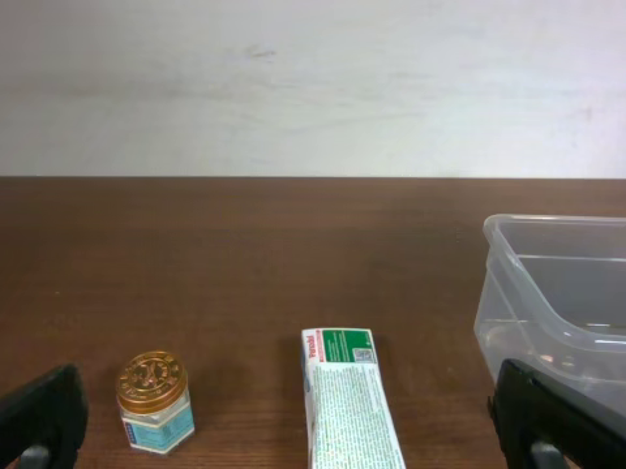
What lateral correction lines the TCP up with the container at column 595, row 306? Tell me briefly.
24.7 cm to the right, more or less.
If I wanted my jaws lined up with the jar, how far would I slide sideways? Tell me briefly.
Estimate: 8.0 cm to the left.
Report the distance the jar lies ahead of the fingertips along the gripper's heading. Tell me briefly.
10.8 cm or so.
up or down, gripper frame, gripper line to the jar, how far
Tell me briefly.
Offset is 11.1 cm down.
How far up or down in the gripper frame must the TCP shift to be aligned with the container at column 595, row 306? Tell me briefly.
Go 13.0 cm down.
